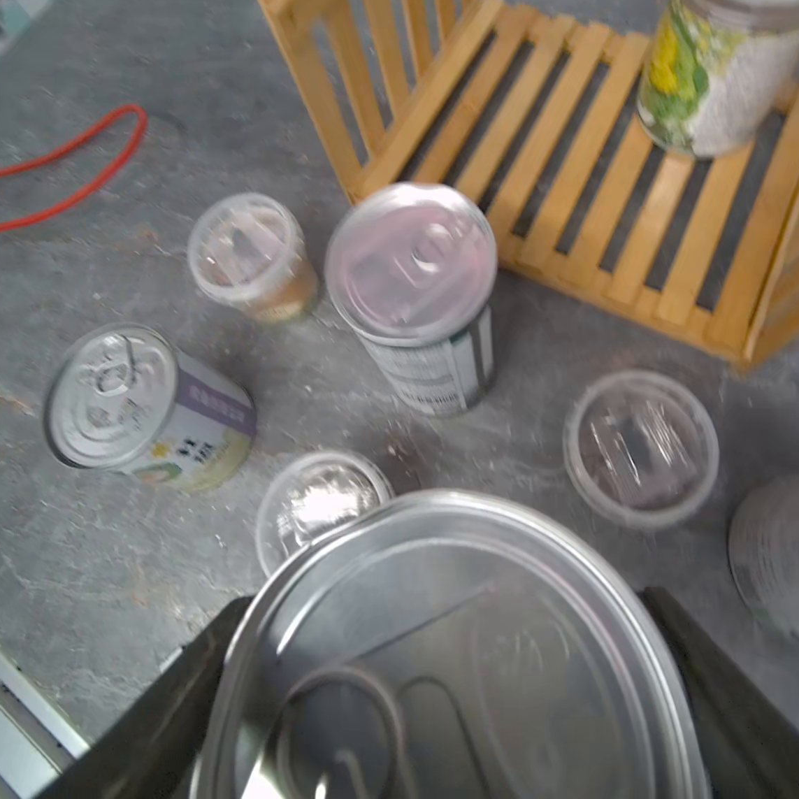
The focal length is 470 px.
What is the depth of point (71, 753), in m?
0.266
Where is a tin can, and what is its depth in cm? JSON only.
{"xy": [145, 416], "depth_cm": 24.0}
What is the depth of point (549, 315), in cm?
32.0
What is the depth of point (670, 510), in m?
0.214
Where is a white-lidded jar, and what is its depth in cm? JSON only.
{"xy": [252, 270], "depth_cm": 28.7}
